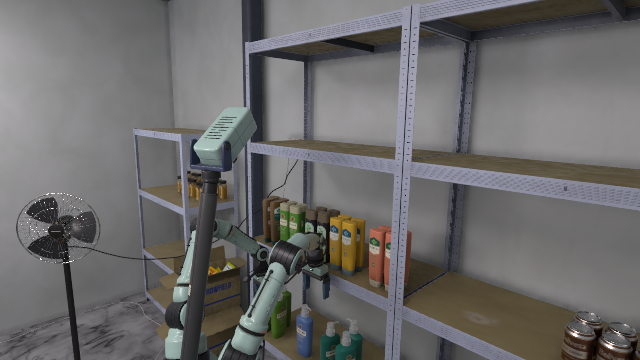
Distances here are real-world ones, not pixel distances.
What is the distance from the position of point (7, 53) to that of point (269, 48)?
2162mm

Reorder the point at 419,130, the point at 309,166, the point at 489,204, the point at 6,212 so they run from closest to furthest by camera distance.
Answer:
1. the point at 489,204
2. the point at 419,130
3. the point at 309,166
4. the point at 6,212

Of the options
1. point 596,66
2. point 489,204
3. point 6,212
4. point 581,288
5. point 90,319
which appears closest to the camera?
point 596,66

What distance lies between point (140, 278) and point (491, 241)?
3.111 m

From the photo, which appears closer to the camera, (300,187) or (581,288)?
(581,288)

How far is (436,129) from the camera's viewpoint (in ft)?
5.100

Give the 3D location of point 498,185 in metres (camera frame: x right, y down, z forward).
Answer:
(0.483, 0.015, 0.995)

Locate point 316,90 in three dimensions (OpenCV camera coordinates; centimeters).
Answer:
(-1.9, -49.6, 203.9)

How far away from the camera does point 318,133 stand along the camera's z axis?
81.37 inches

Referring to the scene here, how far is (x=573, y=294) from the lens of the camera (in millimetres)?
1262

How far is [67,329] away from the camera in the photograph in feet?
9.238

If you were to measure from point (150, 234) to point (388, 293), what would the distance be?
277.5 cm

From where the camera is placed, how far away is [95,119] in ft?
9.732

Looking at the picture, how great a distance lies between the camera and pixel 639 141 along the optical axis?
109.5 centimetres

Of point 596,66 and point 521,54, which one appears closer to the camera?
point 596,66

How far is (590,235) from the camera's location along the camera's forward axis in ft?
3.964

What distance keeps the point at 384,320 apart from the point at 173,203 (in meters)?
1.654

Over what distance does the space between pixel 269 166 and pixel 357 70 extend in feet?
3.028

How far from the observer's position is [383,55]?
1701 mm

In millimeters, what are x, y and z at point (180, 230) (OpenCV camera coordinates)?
(-1366, 494, 3602)

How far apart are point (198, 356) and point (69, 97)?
2.505 m

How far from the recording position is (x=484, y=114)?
140.6 centimetres

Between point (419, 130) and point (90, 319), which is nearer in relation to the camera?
point (419, 130)
